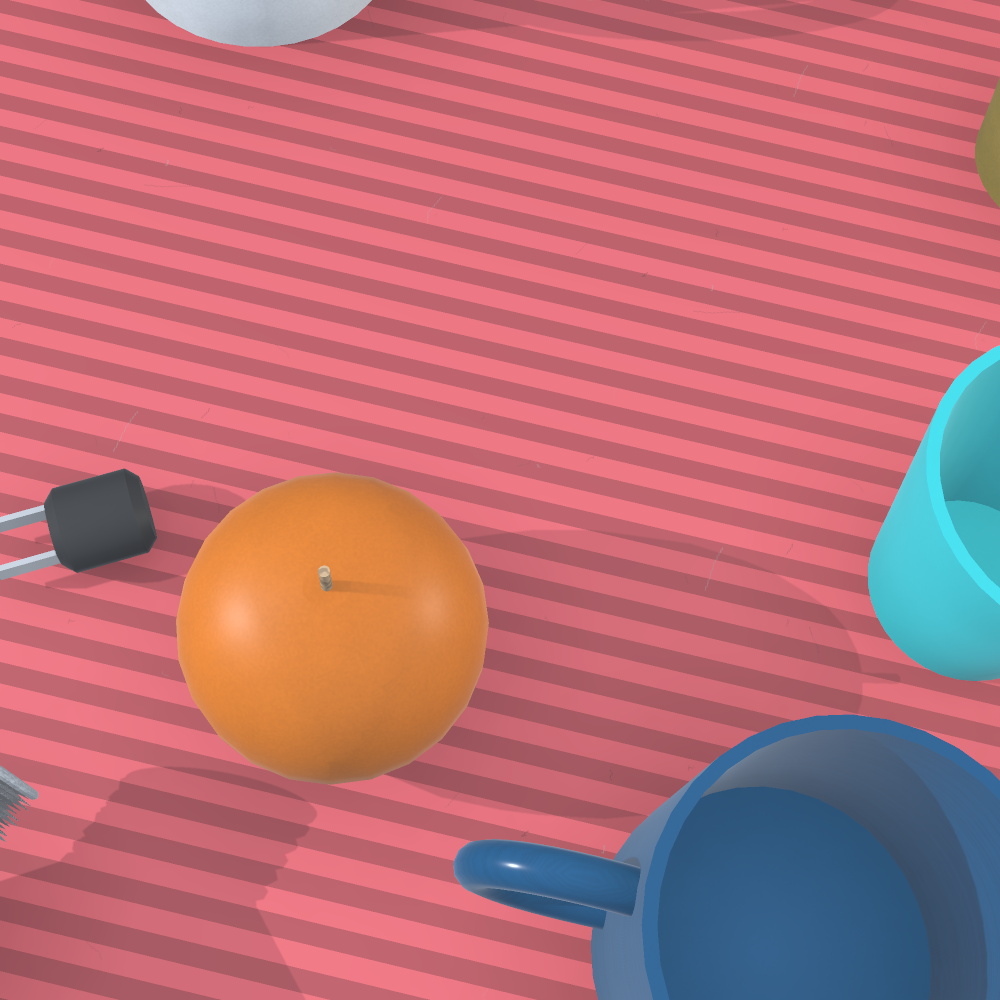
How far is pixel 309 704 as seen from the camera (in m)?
0.295

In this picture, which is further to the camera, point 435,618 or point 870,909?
point 870,909

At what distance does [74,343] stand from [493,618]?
14.0 cm

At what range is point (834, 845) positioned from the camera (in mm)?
346

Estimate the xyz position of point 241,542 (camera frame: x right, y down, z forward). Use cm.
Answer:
(-5.7, 0.9, 30.5)

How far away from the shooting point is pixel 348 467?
378 mm

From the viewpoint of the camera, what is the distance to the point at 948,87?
0.435 metres

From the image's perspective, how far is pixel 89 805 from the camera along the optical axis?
0.342 meters

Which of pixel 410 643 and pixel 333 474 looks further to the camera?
pixel 333 474

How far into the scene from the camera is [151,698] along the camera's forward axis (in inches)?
13.88

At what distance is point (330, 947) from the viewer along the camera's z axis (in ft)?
1.097

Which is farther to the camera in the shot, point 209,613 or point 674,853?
point 674,853

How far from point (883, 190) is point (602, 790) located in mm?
201

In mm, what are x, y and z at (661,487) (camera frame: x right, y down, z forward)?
(44, -3, 381)

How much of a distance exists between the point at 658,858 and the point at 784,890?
87mm

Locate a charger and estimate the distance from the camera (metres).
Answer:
(88, 524), 0.348 metres

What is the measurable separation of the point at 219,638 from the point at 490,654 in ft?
0.282

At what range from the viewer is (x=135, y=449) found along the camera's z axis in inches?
14.79
